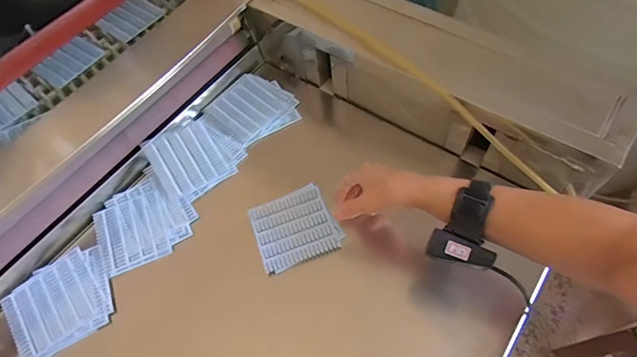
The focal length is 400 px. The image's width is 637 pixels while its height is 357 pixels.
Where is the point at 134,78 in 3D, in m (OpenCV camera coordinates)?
(-0.407, -0.222, 0.879)

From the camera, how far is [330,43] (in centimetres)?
63.1

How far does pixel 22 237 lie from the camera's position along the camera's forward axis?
1.879ft

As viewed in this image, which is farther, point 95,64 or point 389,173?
point 95,64

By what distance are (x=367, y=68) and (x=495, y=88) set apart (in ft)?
0.632

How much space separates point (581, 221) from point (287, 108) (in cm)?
47.8

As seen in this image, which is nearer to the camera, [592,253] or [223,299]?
[592,253]

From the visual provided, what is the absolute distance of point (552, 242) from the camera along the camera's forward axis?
0.394 m

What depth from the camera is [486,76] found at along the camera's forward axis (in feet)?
1.968

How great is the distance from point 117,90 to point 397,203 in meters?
0.709

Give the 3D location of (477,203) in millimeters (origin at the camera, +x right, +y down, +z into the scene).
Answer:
(167, 27, 417)

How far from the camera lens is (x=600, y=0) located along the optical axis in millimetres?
902

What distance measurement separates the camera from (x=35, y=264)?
23.37 inches

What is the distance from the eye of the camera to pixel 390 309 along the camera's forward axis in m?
0.941

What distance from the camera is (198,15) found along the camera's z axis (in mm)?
816

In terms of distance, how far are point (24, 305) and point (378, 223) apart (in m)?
0.517

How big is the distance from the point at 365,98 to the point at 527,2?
66.5cm

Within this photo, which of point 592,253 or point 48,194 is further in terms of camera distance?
point 48,194

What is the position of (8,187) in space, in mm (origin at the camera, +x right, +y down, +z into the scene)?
(-581, 16, 746)

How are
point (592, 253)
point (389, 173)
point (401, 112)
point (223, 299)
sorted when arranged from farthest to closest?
point (223, 299), point (401, 112), point (389, 173), point (592, 253)

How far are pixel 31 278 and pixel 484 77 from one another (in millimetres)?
732

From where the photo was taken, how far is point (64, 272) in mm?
580

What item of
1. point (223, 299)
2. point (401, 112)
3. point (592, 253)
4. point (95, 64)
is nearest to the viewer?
point (592, 253)
